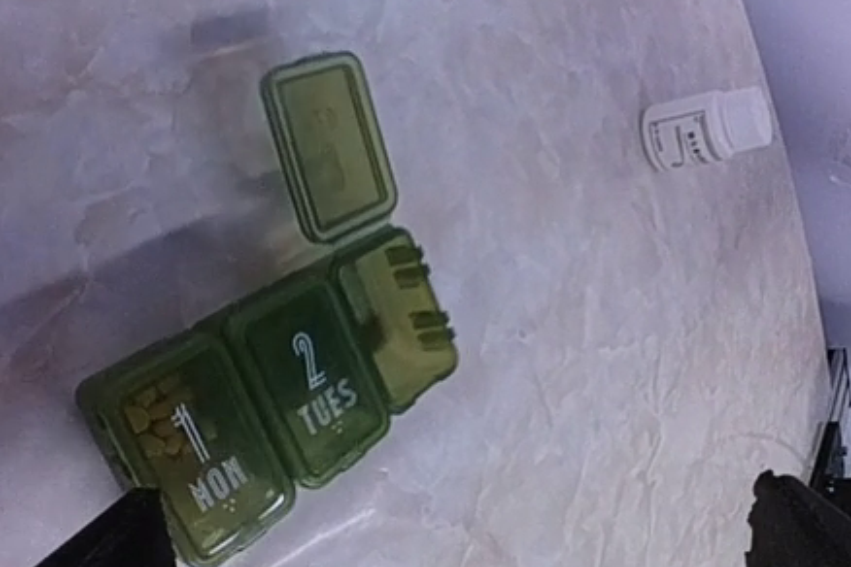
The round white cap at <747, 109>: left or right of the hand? right
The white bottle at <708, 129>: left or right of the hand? right
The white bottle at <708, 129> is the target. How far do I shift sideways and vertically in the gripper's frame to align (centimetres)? right: 11.8, then down: 2.1
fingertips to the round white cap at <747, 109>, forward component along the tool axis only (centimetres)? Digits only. 21.6
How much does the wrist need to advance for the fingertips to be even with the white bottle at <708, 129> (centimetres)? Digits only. 22.3
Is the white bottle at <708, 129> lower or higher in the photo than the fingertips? higher
